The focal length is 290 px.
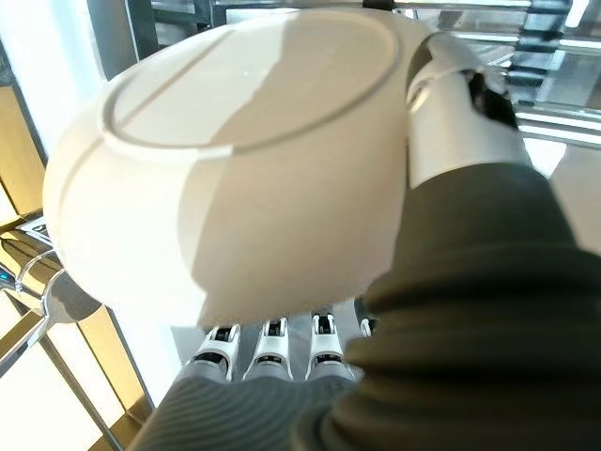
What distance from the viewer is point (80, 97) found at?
0.701ft

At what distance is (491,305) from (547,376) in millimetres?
12

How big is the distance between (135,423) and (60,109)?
0.526 meters

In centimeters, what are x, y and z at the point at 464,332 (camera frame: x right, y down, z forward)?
(2.8, 1.7, 4.8)

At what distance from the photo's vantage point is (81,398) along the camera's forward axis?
0.416m

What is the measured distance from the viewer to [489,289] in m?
0.049

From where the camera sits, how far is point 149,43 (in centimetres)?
18.0

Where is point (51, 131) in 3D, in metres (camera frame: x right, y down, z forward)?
(-0.202, -0.082, 0.238)

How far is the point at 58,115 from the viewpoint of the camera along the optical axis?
228 millimetres

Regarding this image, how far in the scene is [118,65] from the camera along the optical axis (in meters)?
0.186

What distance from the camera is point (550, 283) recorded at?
4.8 cm

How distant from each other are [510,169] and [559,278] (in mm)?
25

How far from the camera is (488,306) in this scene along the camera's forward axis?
4.9 centimetres

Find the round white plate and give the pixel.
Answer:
[236, 160]

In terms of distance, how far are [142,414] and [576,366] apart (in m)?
0.648
